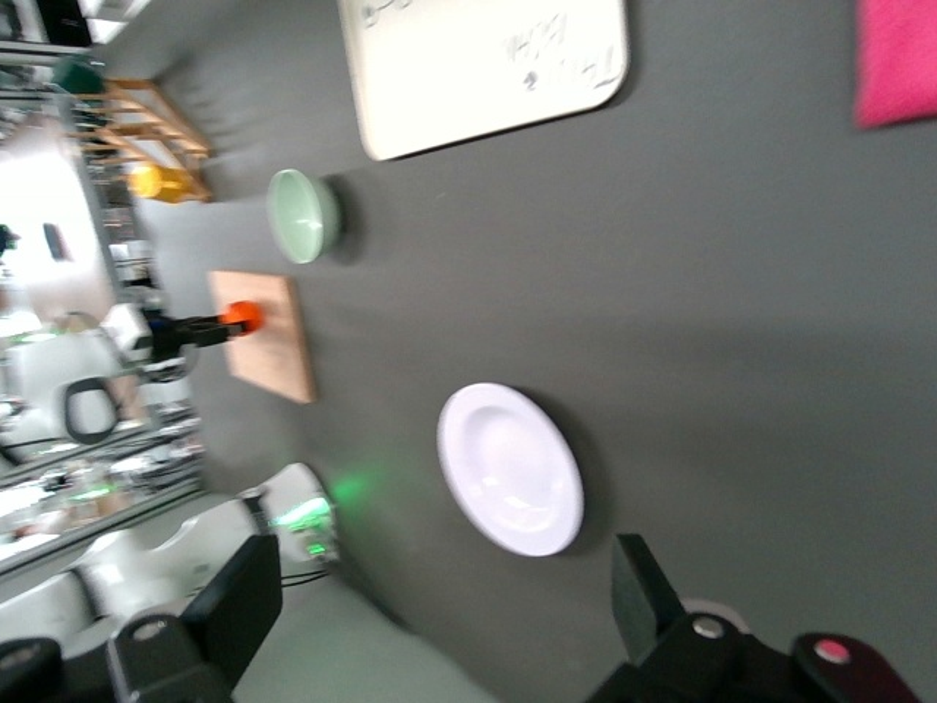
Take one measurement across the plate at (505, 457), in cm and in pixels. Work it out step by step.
Physical size ~ 22.0 cm
Edge pixels: (462, 388), (558, 551)
Size in pixels = sqrt((558 - 462)**2 + (551 - 388)**2) = 189 px
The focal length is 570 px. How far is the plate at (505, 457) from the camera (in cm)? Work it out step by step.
Depth = focal length * physical size / size in pixels = 570 * 22.0 / 189 = 66.3 cm
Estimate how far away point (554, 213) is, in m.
0.566
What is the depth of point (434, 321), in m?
0.748
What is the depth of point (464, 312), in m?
0.701
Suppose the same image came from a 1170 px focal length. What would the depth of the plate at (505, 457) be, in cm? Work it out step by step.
Depth = focal length * physical size / size in pixels = 1170 * 22.0 / 189 = 136.2 cm
